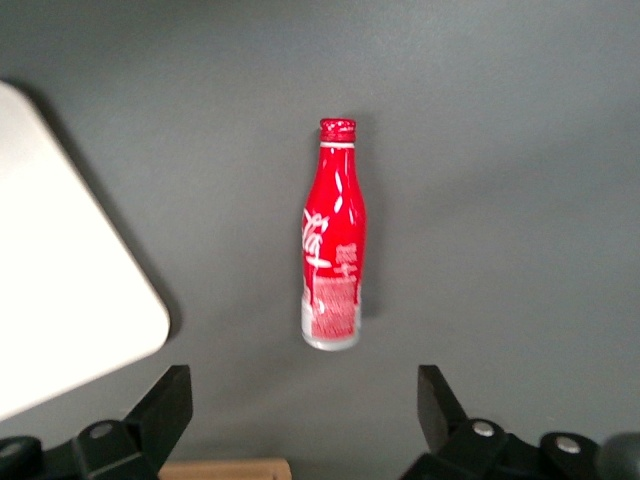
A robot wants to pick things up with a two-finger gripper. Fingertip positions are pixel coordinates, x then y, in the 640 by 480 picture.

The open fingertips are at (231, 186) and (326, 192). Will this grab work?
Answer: No

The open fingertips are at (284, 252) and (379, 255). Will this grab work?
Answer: Yes

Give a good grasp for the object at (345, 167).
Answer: [[290, 234], [375, 235]]

